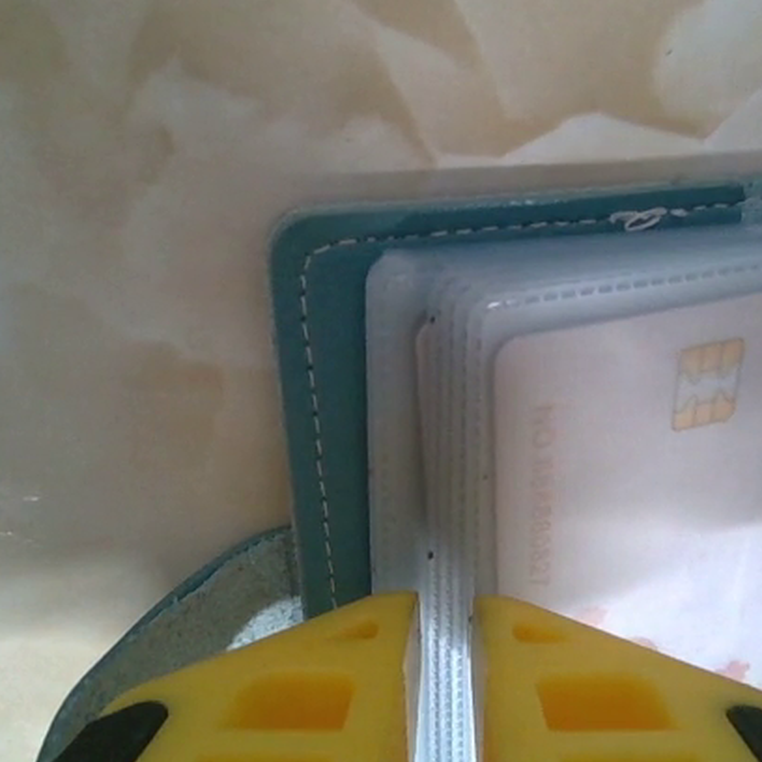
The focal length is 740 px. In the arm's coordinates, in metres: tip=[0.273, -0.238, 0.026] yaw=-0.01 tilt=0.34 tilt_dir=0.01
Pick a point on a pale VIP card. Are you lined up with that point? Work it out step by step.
Pale VIP card: at (680, 449)
Where the gripper would land: (443, 619)
Offset right in the image ~ 0.032 m
Offset up in the image ~ 0.020 m
Image right, in the arm's axes = (cos(yaw), sin(yaw)) = (cos(-0.01), sin(-0.01)) = (1.000, -0.010)
Image up, in the arm's axes = (-sin(yaw), cos(yaw)) = (0.010, 1.000)
Move = offset right * image right + offset up * image up = 0.032 * (1.000, -0.010) + 0.020 * (0.010, 1.000) = (0.032, 0.020) m
Goal = tip + move = (0.273, -0.238) + (0.032, 0.020) = (0.305, -0.218) m
Length of the move = sqrt(0.032**2 + 0.020**2) = 0.038 m
Lined up (within 0.02 m)? 0.038 >= 0.02, so no
